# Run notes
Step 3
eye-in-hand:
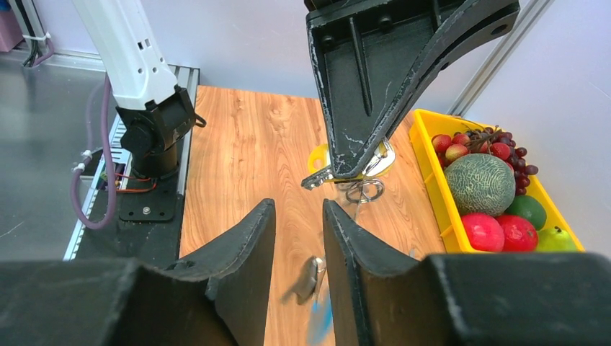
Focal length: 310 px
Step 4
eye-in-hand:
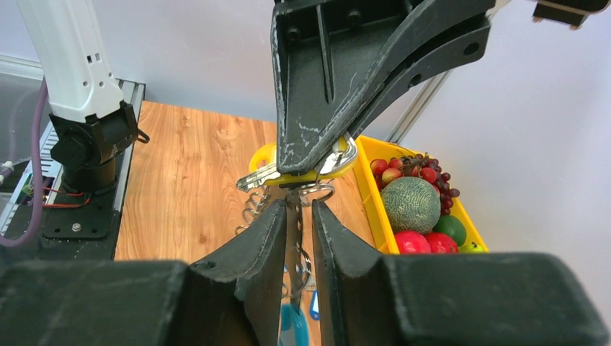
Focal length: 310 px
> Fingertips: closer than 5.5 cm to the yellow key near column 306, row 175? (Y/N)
Y.
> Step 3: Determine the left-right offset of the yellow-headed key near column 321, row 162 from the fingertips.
Right: 1.7 cm.
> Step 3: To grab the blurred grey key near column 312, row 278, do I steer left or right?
Right.
